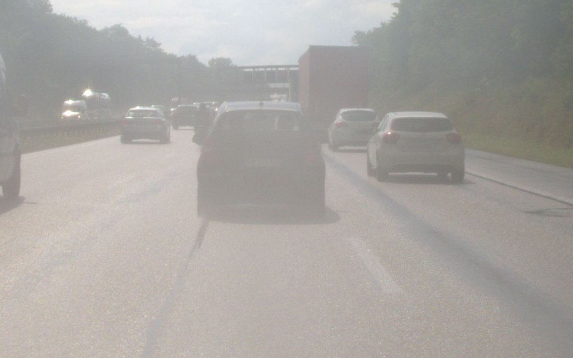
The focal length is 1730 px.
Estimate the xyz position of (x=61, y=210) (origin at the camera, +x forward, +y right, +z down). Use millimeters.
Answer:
(24235, -3160, 439)

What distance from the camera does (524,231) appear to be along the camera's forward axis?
20683 mm

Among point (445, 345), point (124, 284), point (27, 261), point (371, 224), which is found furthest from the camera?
point (371, 224)

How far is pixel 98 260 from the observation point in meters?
16.9

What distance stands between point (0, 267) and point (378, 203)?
11.3m

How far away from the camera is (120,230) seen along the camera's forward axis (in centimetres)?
2009

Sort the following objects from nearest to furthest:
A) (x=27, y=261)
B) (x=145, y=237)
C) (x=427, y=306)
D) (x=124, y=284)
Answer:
(x=427, y=306), (x=124, y=284), (x=27, y=261), (x=145, y=237)

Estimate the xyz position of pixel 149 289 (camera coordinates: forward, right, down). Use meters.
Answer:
(13.96, -1.11, 0.89)

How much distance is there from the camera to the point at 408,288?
46.8 feet

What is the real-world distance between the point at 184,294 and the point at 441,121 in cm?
2081

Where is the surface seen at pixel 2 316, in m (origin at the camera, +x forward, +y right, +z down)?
(12.26, -2.01, 0.97)

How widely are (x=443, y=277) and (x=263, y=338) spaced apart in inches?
170

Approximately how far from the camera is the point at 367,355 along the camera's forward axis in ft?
34.7

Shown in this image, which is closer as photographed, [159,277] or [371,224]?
[159,277]

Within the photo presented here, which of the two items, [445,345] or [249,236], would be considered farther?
[249,236]

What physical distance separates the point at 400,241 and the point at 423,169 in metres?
15.9

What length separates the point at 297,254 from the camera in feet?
57.4

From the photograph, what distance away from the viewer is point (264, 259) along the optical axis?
16806 mm

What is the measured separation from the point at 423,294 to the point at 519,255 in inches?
155

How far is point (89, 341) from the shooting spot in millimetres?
11119

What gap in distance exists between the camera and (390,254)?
17.6 meters

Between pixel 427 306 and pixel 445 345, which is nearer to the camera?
pixel 445 345

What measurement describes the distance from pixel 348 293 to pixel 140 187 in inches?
677
